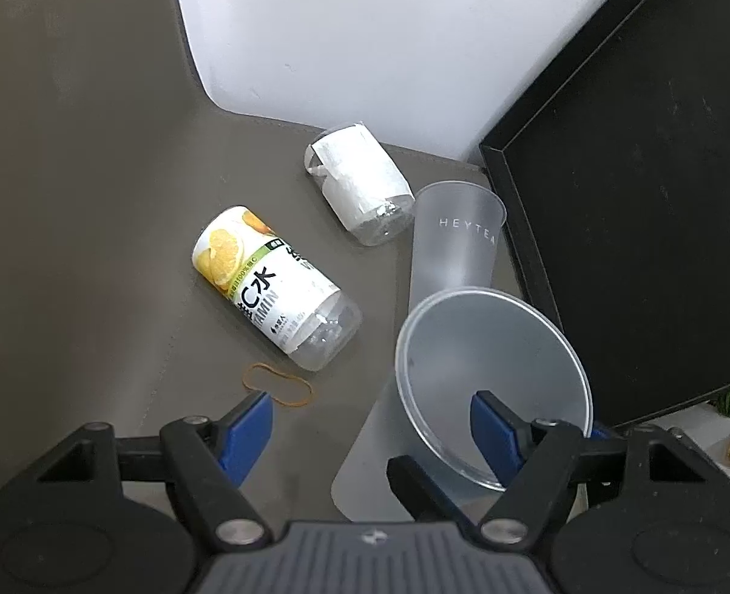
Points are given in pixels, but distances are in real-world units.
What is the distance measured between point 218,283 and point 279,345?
2.55 inches

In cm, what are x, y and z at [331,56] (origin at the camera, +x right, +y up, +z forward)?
(-3.7, 25.8, 44.9)

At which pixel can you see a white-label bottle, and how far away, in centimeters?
[360, 184], 38.5 centimeters

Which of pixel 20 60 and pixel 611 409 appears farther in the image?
pixel 611 409

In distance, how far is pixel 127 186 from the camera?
31.3 cm

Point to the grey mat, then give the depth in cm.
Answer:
(44, 191), 21.6 cm

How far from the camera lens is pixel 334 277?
0.40m

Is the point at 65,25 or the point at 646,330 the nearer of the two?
the point at 65,25

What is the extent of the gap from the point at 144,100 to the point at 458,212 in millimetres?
279

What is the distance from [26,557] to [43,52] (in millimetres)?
254

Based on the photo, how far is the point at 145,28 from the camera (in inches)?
11.39

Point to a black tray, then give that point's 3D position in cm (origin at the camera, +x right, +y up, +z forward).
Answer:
[681, 191], at (27.0, 9.0, 32.0)

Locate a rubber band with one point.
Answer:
(278, 377)

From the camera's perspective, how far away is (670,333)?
323 millimetres

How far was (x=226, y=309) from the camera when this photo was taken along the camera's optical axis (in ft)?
1.15

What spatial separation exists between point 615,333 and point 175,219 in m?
0.40

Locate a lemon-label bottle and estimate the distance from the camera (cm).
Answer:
(275, 288), 31.4 cm

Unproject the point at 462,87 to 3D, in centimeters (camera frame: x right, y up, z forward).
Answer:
(10.9, 23.6, 47.7)

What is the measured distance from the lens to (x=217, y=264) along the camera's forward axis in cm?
32.3

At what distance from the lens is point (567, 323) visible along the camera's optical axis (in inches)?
17.29

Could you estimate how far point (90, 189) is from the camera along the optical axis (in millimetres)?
266

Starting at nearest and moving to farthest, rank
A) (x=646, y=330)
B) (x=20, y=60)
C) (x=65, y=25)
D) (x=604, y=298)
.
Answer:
(x=20, y=60), (x=65, y=25), (x=646, y=330), (x=604, y=298)
